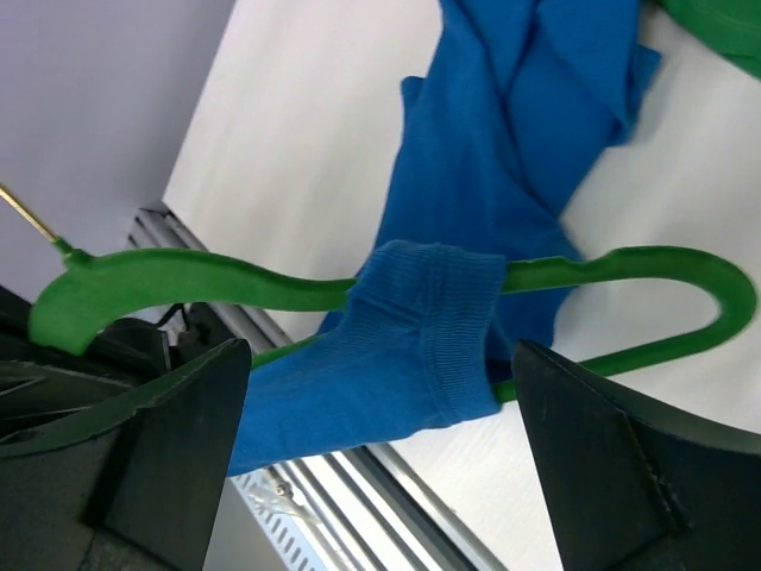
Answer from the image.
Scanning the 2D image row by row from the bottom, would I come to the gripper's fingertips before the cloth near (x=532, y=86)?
yes

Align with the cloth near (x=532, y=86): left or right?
right

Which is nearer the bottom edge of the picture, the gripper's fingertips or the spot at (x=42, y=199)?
the gripper's fingertips

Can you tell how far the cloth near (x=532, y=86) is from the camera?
293 mm

